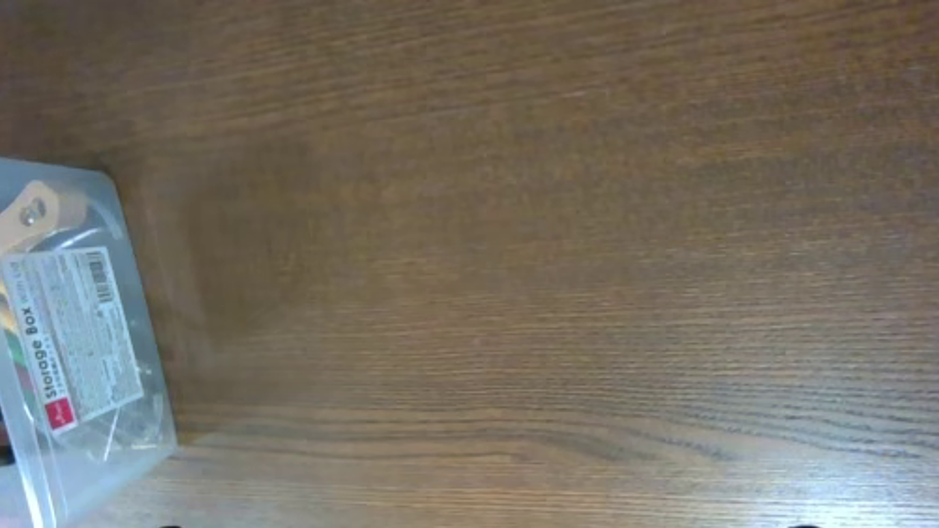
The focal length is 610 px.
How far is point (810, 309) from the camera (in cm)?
26.1
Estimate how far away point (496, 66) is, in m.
0.270
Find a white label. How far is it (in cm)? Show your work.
Pixel: (64, 298)
Edge pixels: (51, 251), (97, 415)
Apparent span = sqrt((97 - 51)^2 + (415 - 251)^2) = 170 px
Physical span ≈ 7.9 cm
Distance from the camera = focal length * physical span / apparent span = 610 * 7.9 / 170 = 28.3 cm
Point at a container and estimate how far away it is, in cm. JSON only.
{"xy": [60, 366], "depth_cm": 27.2}
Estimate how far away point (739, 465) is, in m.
0.282
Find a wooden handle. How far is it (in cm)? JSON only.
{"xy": [47, 208], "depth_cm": 27.8}
